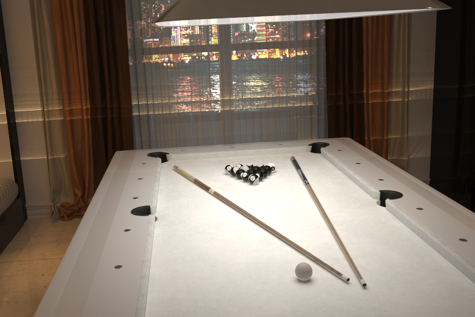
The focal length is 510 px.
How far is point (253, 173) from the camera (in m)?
2.81
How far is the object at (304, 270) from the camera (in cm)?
165.0
